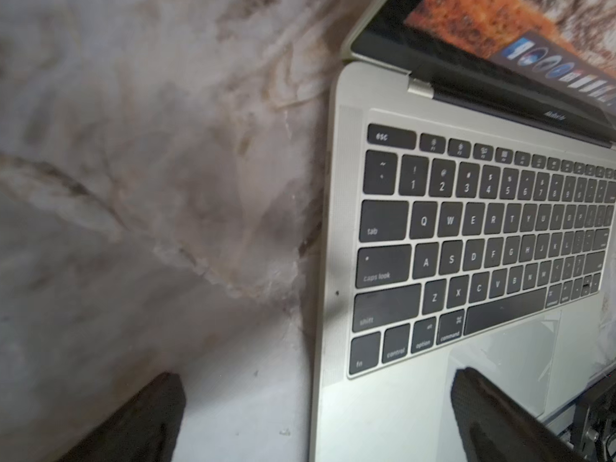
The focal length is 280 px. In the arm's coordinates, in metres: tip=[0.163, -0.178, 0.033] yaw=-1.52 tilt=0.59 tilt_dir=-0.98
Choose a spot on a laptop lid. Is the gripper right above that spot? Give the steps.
Laptop lid: pixel (588, 55)
Going straight down, the gripper lands at: (287, 347)
Gap right in the image: about 0.109 m
Gap up in the image: about 0.109 m
Image right, in the arm's axes = (cos(yaw), sin(yaw)) = (cos(-1.52), sin(-1.52)) = (0.051, -0.999)
Image up, in the arm's axes = (-sin(yaw), cos(yaw)) = (0.999, 0.051)
Move = gap right * image right + gap up * image up = 0.109 * (0.051, -0.999) + 0.109 * (0.999, 0.051) = (0.114, -0.103) m
Target = tip + move = (0.163, -0.178) + (0.114, -0.103) = (0.277, -0.281) m
Length of the move = sqrt(0.114^2 + (-0.103)^2) = 0.154 m
Lined up (within 0.02 m)? 0.154 >= 0.02, so no
